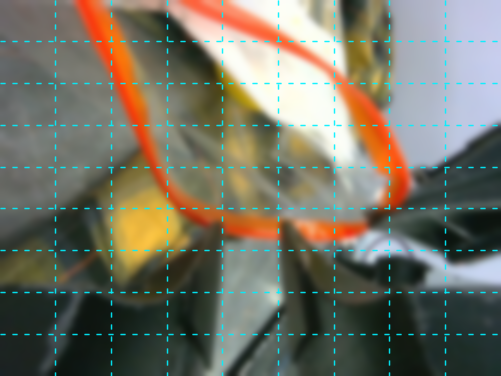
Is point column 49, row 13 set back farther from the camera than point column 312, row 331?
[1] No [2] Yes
[2] Yes
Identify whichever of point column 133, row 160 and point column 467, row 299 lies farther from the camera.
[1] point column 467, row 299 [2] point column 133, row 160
[2] point column 133, row 160
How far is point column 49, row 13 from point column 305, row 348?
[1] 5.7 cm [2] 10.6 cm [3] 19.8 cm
[3] 19.8 cm
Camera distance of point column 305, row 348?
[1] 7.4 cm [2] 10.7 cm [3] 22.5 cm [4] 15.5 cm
[1] 7.4 cm
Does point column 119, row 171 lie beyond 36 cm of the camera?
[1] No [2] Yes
[1] No
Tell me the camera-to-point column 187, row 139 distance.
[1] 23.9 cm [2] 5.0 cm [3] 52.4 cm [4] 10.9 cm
[1] 23.9 cm
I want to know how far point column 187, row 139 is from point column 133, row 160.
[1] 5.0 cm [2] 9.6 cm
[1] 5.0 cm
